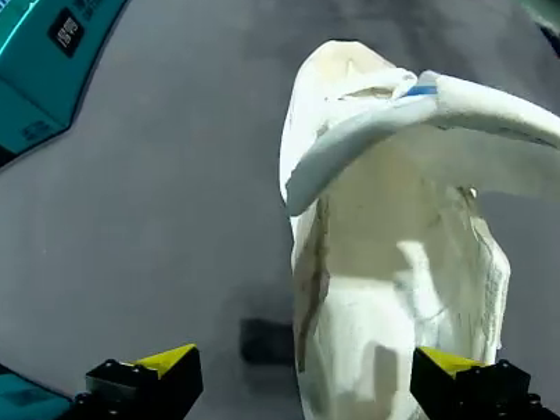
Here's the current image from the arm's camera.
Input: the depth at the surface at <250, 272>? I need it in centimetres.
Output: 20 centimetres
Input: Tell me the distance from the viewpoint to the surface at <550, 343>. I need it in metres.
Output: 0.15 metres
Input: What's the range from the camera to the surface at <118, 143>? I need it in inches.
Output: 10 inches
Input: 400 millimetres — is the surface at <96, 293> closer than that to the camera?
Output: Yes
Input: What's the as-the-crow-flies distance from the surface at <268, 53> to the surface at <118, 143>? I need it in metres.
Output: 0.17 metres
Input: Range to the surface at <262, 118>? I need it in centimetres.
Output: 23 centimetres
